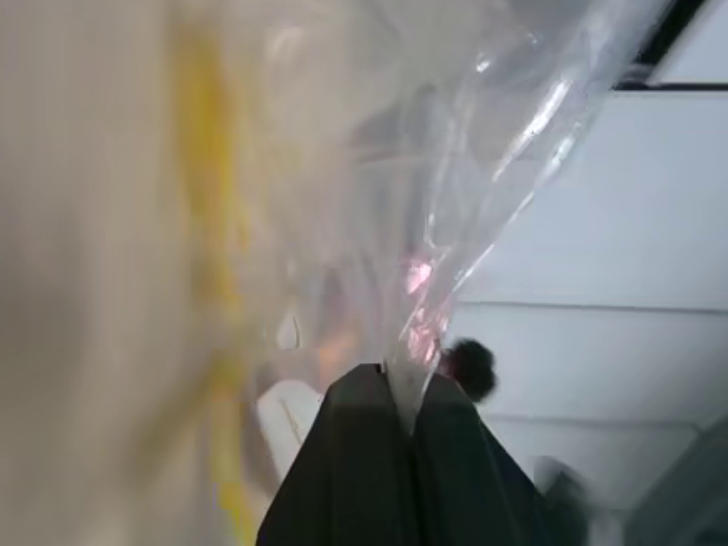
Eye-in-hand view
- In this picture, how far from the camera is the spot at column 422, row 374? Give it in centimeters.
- 8.8 cm
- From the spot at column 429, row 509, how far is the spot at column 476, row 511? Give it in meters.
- 0.005 m
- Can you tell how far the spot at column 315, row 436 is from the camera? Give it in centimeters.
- 7.7 cm
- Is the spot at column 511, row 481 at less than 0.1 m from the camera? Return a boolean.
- True
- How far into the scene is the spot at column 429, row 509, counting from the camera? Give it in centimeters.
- 6.6 cm
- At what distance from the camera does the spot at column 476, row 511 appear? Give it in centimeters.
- 6.4 cm
